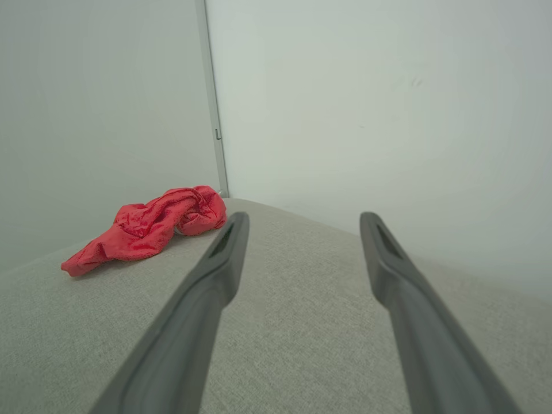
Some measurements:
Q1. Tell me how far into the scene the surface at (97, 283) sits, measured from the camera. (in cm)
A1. 37.5 cm

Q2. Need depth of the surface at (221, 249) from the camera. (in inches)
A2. 3.7 in

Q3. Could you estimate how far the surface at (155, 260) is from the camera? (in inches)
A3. 16.3 in

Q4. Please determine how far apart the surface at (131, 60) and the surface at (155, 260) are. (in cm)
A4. 60.5 cm

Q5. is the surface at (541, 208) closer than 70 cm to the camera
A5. yep

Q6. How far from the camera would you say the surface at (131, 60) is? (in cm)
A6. 75.2 cm

